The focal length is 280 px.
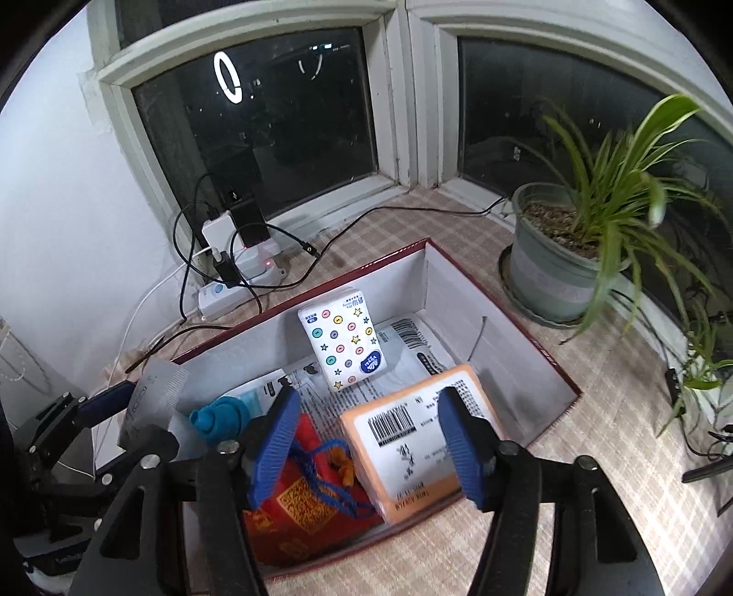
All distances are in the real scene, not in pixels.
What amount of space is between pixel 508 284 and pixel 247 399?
32.1 centimetres

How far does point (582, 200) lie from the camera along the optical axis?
0.698ft

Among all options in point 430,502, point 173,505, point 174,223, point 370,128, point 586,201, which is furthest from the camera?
point 370,128

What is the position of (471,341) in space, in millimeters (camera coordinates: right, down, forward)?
(97, 22, 253)

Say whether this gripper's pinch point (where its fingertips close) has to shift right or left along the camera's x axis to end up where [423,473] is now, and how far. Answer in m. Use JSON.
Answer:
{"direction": "right", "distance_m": 0.035}

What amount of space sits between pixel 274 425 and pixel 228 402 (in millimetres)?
185

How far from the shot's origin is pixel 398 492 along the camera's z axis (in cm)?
15.2

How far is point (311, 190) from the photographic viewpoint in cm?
45.5

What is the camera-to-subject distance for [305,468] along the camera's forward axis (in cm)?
16.6

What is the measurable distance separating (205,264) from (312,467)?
0.35 m

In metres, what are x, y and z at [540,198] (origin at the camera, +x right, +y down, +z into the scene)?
(0.215, -0.149, 0.282)

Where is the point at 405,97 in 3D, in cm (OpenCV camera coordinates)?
(6.1, -35.9, 35.7)

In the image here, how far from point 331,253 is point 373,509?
33.8cm

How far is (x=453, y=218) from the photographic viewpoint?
43.3 cm

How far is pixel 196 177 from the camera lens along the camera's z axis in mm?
309

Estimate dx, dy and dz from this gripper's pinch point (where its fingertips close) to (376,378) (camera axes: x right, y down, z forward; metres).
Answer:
(0.007, 0.017, 0.119)

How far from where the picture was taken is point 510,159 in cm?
36.6

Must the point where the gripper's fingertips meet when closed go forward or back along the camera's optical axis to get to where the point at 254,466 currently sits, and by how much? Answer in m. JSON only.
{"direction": "back", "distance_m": 0.062}

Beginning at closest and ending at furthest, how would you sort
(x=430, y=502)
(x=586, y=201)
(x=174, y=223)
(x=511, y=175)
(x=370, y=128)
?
(x=430, y=502), (x=586, y=201), (x=174, y=223), (x=511, y=175), (x=370, y=128)

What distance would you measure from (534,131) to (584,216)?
184 mm

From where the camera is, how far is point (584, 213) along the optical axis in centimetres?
21.7

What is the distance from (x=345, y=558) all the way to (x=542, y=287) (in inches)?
11.70

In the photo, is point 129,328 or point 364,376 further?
point 129,328

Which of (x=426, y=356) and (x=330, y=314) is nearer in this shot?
(x=330, y=314)

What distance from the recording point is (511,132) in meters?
0.33

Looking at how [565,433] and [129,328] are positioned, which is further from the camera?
[129,328]

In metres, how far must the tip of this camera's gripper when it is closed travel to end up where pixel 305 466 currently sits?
0.08
